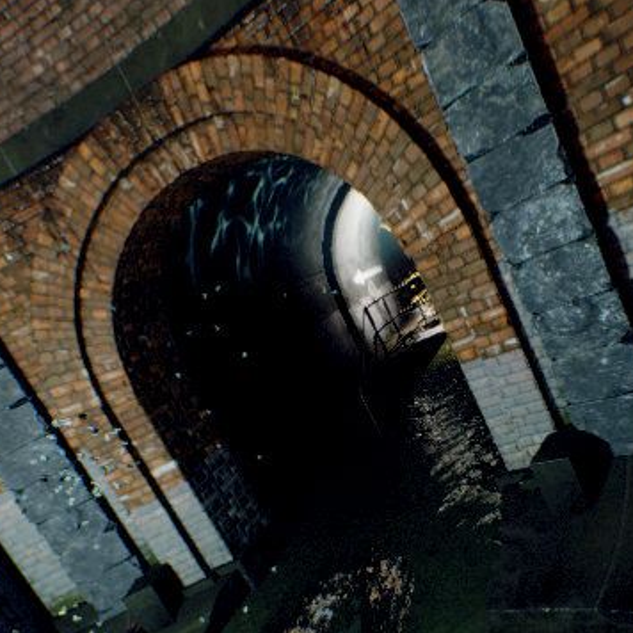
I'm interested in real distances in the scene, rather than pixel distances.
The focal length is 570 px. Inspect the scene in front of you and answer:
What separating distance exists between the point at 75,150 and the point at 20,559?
13.7 ft

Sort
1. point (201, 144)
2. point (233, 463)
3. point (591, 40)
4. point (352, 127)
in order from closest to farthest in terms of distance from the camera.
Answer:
point (591, 40)
point (352, 127)
point (201, 144)
point (233, 463)

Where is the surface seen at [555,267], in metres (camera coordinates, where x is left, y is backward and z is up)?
(-1.68, -3.86, 0.33)

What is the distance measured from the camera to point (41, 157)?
5862mm

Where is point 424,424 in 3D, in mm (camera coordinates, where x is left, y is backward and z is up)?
(-1929, -9718, -1913)

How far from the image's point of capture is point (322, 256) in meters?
13.4

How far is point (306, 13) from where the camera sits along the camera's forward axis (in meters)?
4.72

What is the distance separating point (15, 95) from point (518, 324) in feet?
16.1

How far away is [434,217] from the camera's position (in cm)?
441

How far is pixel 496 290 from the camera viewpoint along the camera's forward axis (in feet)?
14.1

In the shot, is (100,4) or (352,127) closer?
(352,127)

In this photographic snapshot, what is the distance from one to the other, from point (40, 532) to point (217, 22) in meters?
5.06

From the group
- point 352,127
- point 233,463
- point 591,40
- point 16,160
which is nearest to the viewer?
point 591,40

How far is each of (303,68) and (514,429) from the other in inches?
128

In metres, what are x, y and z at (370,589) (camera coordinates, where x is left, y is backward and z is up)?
(-0.53, -5.18, -2.66)

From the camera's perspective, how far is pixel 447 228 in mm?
4368

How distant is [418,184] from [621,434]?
241 cm

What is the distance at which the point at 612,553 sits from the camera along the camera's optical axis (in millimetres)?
3354

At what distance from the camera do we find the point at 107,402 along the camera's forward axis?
6.14 meters

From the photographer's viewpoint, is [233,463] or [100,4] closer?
[100,4]

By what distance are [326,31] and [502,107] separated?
5.20 feet

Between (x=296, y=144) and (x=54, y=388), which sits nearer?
(x=296, y=144)

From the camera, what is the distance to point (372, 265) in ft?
55.6
